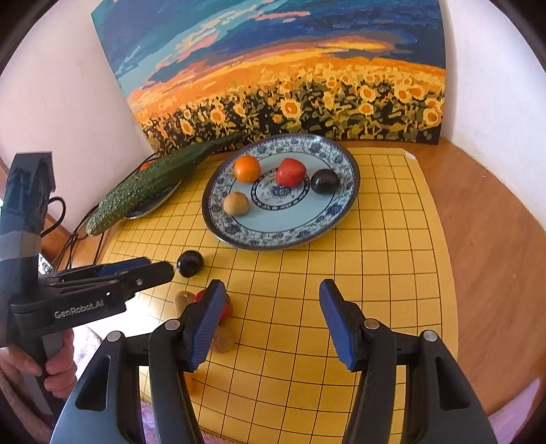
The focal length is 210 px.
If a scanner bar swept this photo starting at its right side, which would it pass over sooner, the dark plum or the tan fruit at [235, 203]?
the dark plum
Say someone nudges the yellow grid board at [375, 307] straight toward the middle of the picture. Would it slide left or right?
left
